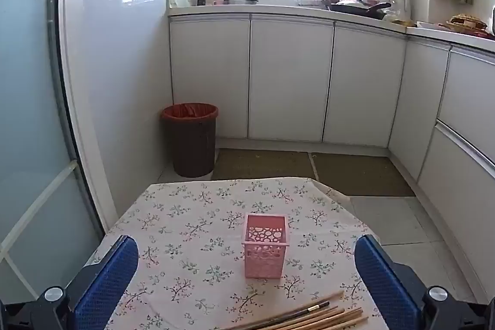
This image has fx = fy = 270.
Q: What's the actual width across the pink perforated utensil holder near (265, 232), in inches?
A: about 2.8 inches
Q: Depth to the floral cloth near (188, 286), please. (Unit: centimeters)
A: about 44.3 centimeters
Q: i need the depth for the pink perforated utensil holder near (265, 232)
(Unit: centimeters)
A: about 47.8 centimeters
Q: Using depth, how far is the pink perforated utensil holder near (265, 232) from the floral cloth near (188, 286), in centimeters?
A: about 17.5 centimeters
